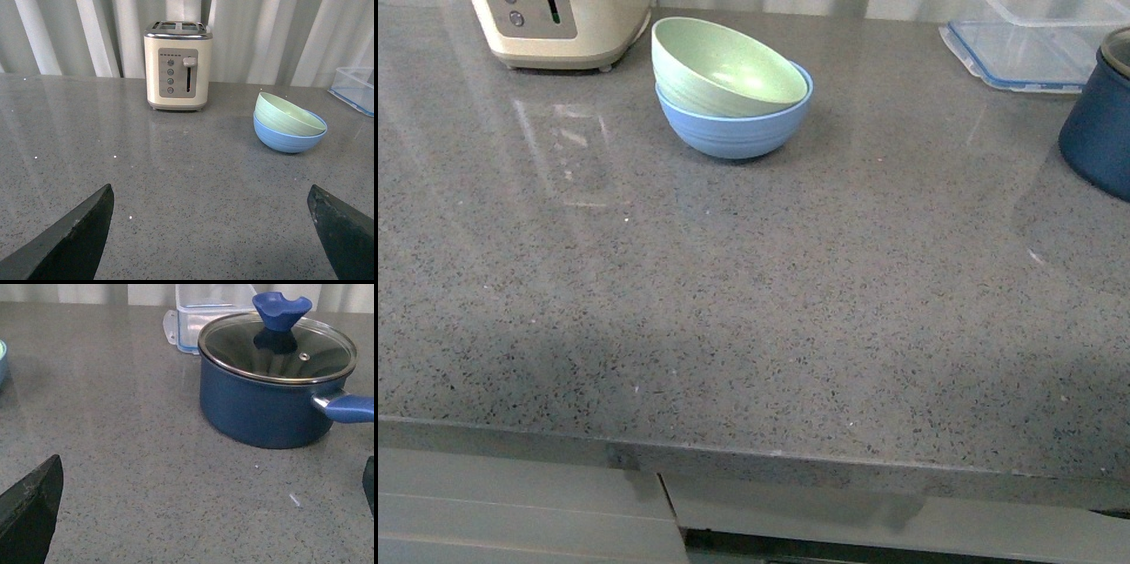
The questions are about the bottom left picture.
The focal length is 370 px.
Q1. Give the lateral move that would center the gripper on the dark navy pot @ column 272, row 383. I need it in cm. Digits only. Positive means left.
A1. -8.1

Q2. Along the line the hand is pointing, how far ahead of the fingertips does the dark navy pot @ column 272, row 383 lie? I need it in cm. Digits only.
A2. 21.9

